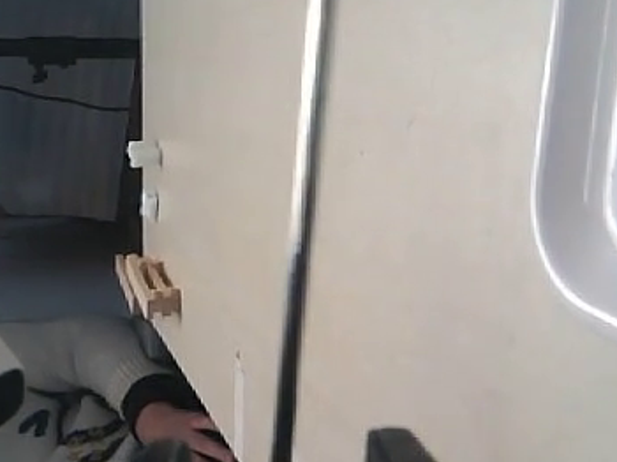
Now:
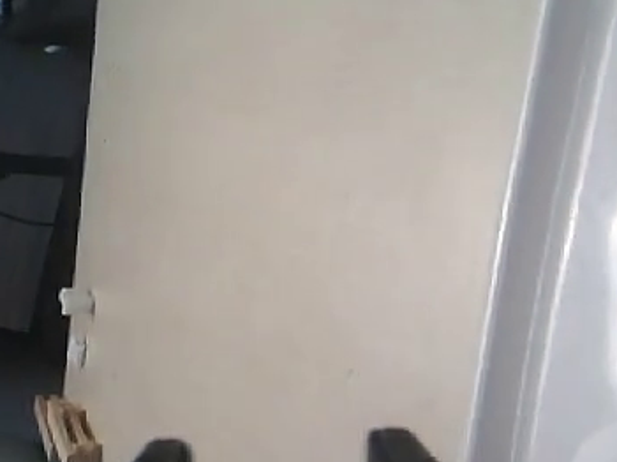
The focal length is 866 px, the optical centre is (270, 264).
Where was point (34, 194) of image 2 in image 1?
[106, 79]
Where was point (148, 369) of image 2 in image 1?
[218, 198]
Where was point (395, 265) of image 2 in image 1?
out of view
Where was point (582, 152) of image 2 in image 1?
out of view
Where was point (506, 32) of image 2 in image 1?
out of view
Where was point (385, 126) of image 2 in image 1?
out of view
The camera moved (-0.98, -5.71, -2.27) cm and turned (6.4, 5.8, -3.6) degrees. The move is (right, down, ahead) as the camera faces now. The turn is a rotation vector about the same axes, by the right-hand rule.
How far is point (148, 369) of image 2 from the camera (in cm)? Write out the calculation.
Match in image 1: (218, 198)
Lens distortion: small
Without the rotation = (218, 198) rotated by (-6.4, -5.8, 3.6) degrees = (131, 289)
Disparity in y = 289 - 369 = -80 px
Pixels from centre = 289 - 264 = 25 px
Depth = (focal length × move down - pixels from centre × move ahead) / disparity = (866 × (-5.71) - 25 × (-2.27)) / (-80) = (-4944.86 - (-56.75)) / (-80) = -4888.11 / (-80) = 61.1 cm
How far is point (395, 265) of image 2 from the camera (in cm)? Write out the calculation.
Match in image 1: out of view, so can't triangulate
Depth ≈ 31.6 cm
